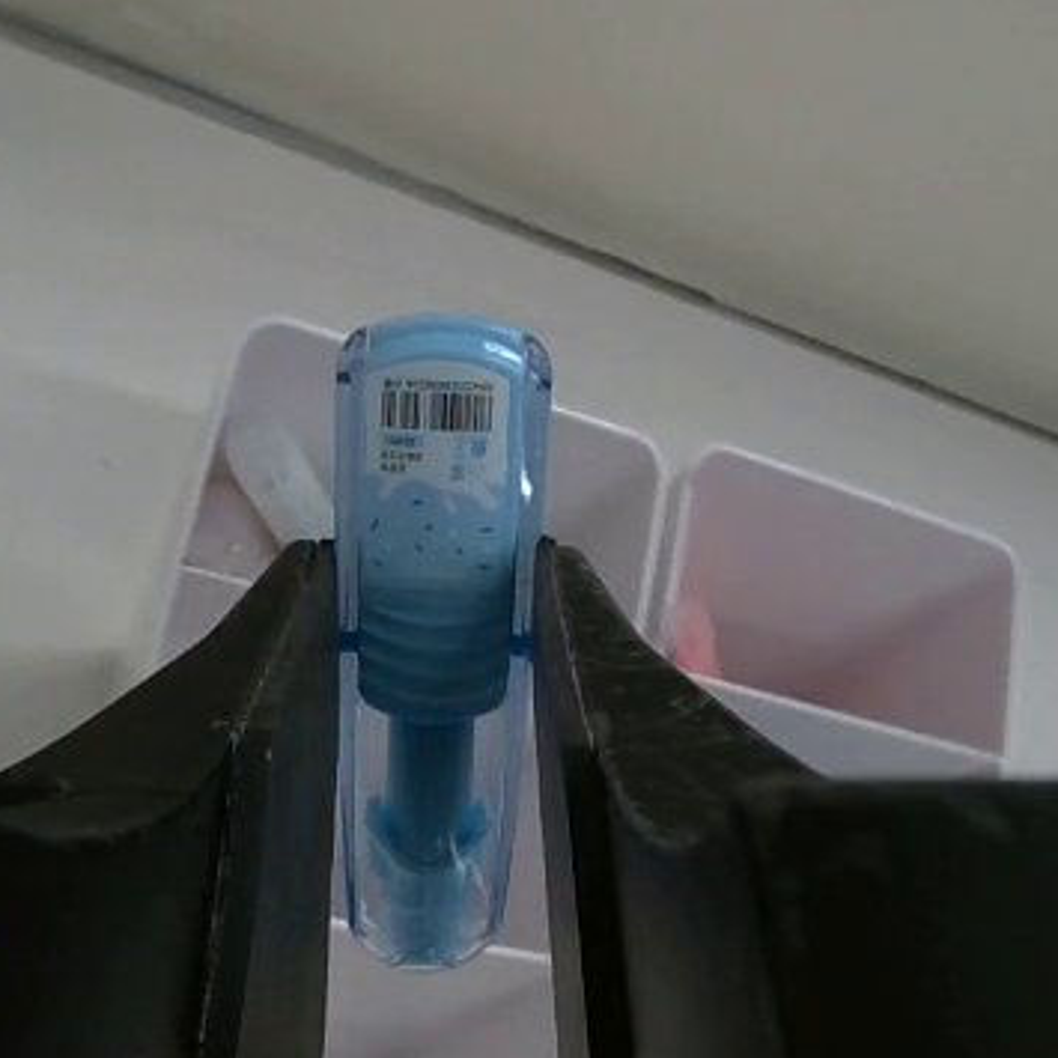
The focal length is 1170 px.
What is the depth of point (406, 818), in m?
0.145
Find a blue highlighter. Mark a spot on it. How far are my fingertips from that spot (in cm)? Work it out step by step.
Where the fingertips would meet: pixel (448, 567), depth ~ 14.9 cm
Blue highlighter: pixel (442, 394), depth ~ 13.7 cm
Ahead = object depth - fingertip depth = 13.7 - 14.9 = -1.2 cm
Right of the fingertips ~ 0.0 cm
Down from the fingertips ~ -2.1 cm
Straight-line distance = sqrt(ahead**2 + right**2 + down**2) = sqrt((-1.2)**2 + 0.0**2 + (-2.1)**2) = 2.4 cm
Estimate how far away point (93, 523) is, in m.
0.338
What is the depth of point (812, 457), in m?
0.501
